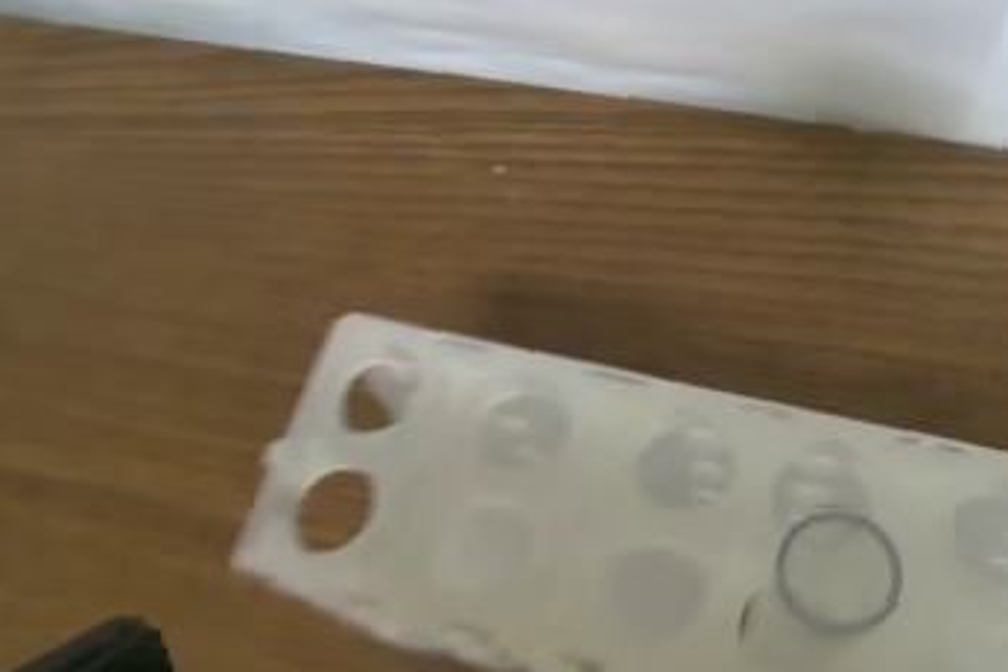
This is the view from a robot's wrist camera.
The longest visible dimension of the test tube is 0.03 m.
As the crow flies, the rack at (x=568, y=541) to the test tube at (x=842, y=571) is 0.05 m.
Side to side, the width of the test tube is about 0.02 m.
